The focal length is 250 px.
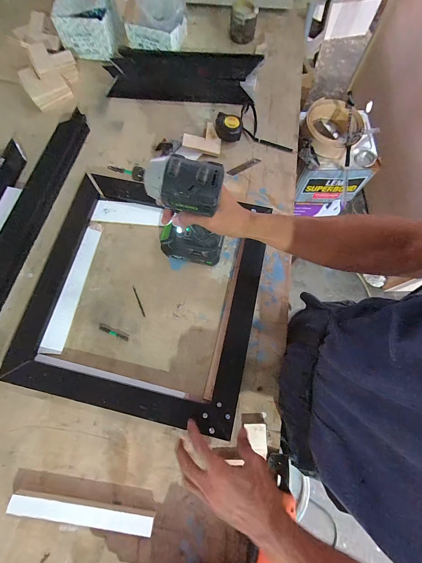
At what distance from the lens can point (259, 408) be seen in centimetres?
44.9

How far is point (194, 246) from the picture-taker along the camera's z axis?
477 mm

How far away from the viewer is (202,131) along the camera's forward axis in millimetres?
644

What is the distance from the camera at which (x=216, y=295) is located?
51.1cm

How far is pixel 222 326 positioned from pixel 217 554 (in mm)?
354

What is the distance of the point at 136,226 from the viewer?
0.560m

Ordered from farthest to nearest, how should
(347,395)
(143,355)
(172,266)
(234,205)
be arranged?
(172,266) → (143,355) → (234,205) → (347,395)

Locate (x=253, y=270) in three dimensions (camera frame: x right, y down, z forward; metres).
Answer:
(0.087, -0.022, 0.524)

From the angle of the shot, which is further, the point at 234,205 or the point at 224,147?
the point at 224,147

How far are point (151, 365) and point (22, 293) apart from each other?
29.9 centimetres

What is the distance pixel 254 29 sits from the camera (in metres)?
0.713

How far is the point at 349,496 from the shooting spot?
0.279m

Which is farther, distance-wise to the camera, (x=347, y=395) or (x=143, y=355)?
(x=143, y=355)

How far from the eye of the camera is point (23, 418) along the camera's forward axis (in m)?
0.442

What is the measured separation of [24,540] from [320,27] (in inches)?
101.23

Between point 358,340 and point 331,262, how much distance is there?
123mm

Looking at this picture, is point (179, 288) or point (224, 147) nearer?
point (179, 288)

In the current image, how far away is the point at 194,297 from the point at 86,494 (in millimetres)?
371

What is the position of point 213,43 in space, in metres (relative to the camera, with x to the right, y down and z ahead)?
(0.008, -0.701, 0.762)

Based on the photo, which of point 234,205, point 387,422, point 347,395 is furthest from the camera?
point 234,205

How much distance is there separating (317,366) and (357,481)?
13.4 centimetres

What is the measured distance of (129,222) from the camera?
0.563 meters

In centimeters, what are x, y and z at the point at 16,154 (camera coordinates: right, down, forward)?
(-44.9, -29.3, 59.6)
